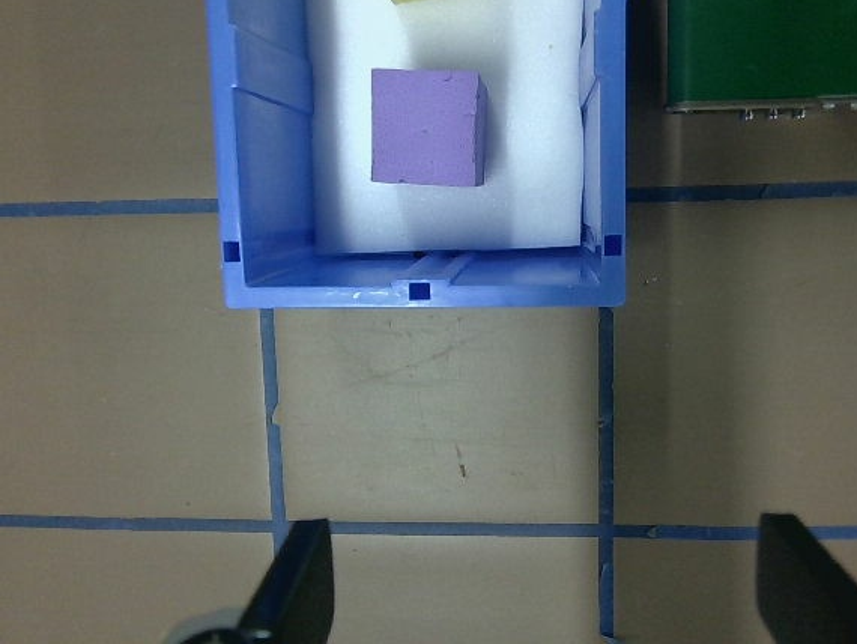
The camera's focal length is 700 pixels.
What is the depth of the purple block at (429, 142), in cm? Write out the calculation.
Actual size: about 6.3 cm
Endpoints: (429, 71), (429, 185)
Size in pixels = 185 - 71 = 114 px
Distance from the camera = focal length * actual size / size in pixels = 700 * 6.3 / 114 = 38.7 cm
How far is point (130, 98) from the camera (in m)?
0.486
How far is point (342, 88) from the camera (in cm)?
43.9
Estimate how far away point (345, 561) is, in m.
0.522
